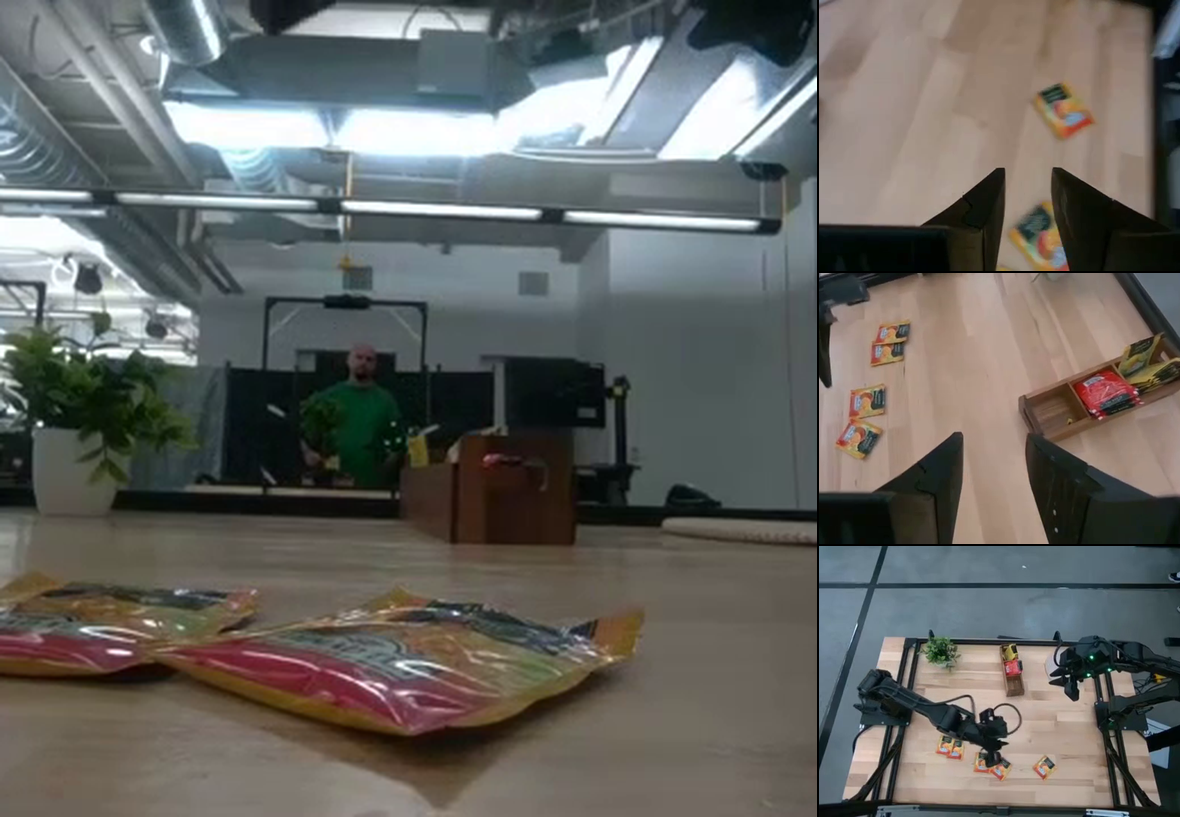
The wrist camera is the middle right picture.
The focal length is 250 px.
1. Wider than 100 mm? I mean the red sachet at (1106, 393). Write 1 for yes and 0 for no.
0
2. What distance separates the narrow wooden box at (1053, 414) from the camera (millimeters)? Answer in a sentence.
Its depth is about 411 mm.
3. What depth does the camera see the red sachet at (1106, 393) at (millimeters)? Answer in a sentence.
The depth is 357 mm.
4. How far is the narrow wooden box at (1053, 414) from the red sachet at (1106, 393) (millimeters)? Tell me briefly.
Estimated: 88 mm.
